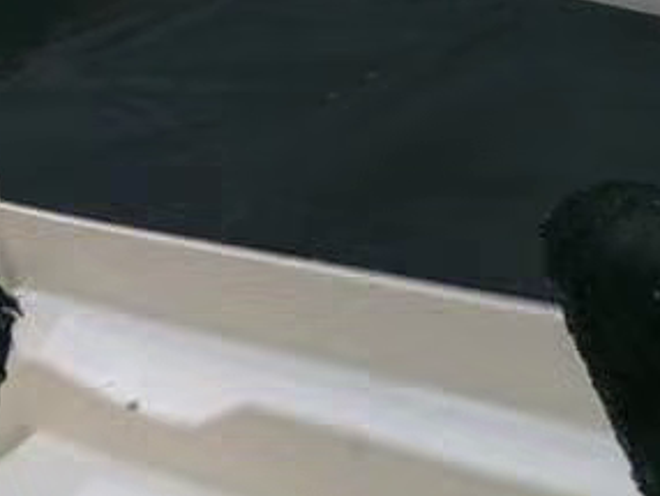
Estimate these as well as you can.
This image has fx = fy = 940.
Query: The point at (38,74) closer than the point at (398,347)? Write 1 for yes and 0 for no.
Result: 0
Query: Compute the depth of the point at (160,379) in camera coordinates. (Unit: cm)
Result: 26.0
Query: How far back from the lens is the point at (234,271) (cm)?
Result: 26.8
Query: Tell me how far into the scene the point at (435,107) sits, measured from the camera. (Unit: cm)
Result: 40.0
